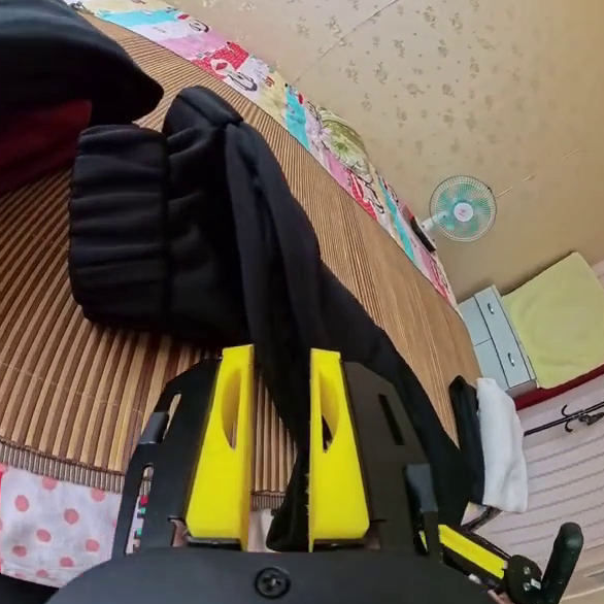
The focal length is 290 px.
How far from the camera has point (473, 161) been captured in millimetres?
1809

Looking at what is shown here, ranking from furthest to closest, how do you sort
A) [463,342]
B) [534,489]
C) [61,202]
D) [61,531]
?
[534,489] → [463,342] → [61,202] → [61,531]

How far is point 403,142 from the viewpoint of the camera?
1.78m

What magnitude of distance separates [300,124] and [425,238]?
1129 mm

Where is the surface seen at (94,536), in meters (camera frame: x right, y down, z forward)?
(-0.143, 0.153, 0.122)

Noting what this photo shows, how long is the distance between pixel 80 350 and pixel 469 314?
3.04 m

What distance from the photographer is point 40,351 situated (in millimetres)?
158

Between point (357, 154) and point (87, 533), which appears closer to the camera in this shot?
point (87, 533)

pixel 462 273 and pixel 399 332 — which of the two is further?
pixel 462 273

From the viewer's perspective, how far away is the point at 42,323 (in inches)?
6.65

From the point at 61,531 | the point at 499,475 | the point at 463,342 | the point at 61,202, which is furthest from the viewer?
the point at 463,342

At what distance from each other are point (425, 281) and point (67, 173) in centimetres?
131.0

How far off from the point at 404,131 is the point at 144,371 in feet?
6.85

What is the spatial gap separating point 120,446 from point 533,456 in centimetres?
330.4

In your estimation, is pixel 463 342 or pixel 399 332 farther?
pixel 463 342

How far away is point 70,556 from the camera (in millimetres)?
106

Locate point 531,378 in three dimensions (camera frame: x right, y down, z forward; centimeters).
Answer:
(195.1, 55.1, 195.6)

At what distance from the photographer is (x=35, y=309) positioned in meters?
0.17

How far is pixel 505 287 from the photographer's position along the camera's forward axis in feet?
8.65

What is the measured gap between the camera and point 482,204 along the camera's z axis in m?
1.67

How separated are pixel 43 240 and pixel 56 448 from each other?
18.4 cm

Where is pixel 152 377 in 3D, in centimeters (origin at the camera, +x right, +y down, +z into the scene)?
(-12.4, 5.9, 21.4)

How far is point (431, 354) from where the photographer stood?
0.84 metres
